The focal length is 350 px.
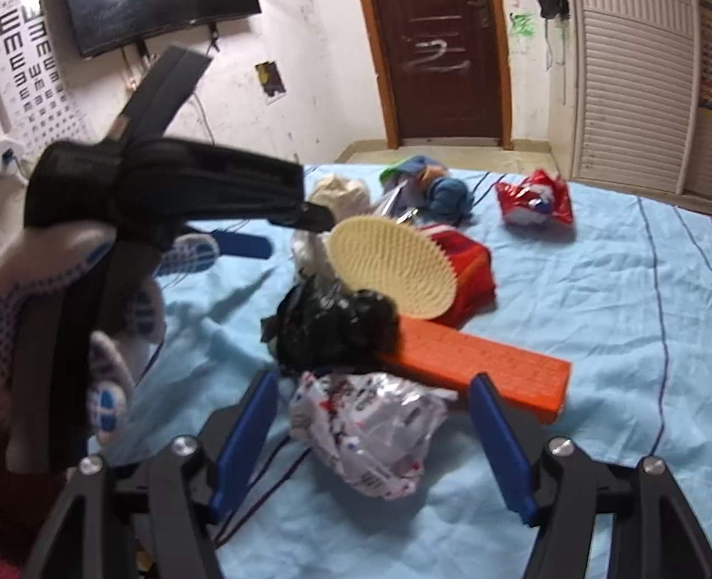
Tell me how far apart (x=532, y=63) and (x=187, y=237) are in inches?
92.09

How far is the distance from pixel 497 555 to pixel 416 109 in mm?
2519

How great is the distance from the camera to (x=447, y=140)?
2.262 metres

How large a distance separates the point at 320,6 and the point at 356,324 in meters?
2.503

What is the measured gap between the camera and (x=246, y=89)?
1319mm

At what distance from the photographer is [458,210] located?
0.261 meters

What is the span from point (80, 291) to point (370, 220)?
161 millimetres

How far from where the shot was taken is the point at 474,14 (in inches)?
61.54

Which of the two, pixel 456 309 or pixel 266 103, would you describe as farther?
pixel 266 103

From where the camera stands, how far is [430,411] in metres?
0.124

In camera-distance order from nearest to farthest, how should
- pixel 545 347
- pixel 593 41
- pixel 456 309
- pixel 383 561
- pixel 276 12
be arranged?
pixel 383 561, pixel 545 347, pixel 456 309, pixel 593 41, pixel 276 12

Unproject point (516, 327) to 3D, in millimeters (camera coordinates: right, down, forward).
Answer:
(91, 22, 182)

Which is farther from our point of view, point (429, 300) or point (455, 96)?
point (455, 96)

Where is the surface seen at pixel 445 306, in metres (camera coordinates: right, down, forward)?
(0.049, 0.009, 0.185)

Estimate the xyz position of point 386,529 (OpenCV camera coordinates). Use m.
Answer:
(0.011, 0.098, 0.116)

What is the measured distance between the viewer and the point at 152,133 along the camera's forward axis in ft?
0.411

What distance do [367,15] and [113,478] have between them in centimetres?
246.9

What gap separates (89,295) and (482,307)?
0.675 ft

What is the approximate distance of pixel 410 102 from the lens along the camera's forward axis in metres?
2.155

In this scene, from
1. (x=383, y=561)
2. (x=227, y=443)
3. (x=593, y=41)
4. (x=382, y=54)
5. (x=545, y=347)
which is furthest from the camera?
(x=382, y=54)

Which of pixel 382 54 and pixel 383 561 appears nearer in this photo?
pixel 383 561

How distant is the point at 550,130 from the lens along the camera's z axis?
6.040ft

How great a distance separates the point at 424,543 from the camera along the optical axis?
108 millimetres
